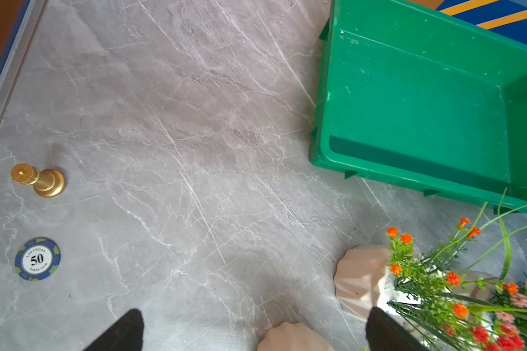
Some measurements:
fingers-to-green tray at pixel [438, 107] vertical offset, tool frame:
0.032 m up
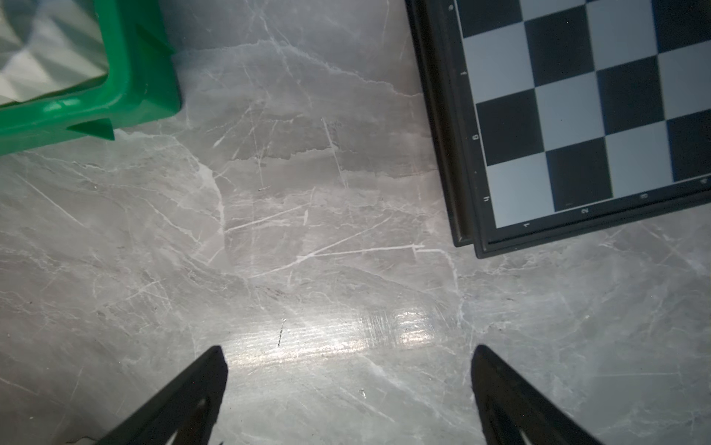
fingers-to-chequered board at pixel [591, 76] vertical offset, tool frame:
0.092 m up
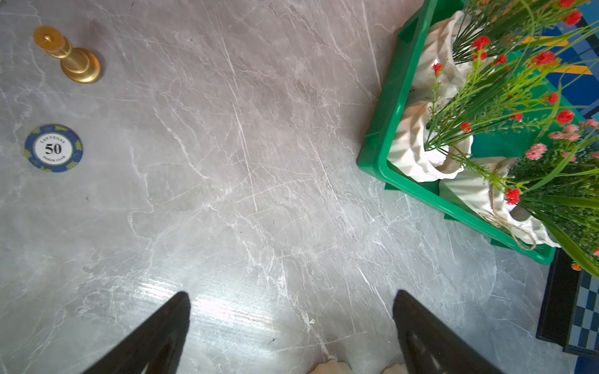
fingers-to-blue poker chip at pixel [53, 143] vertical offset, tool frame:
0.033 m up
